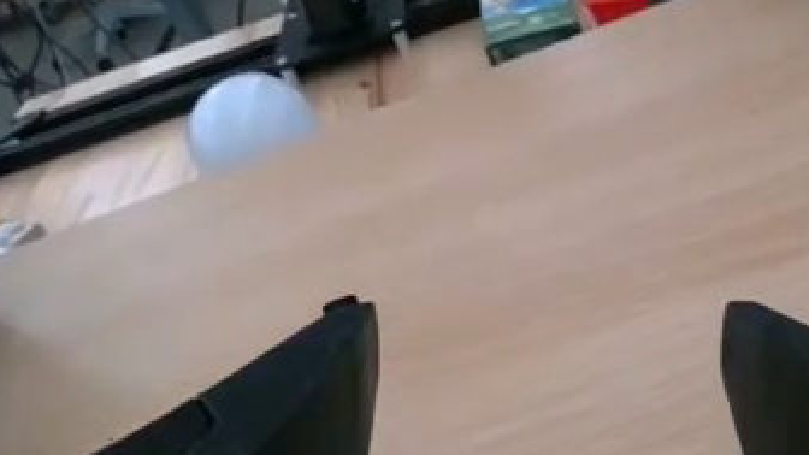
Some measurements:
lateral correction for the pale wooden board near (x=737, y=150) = Right.
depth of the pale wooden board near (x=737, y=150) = 21cm.
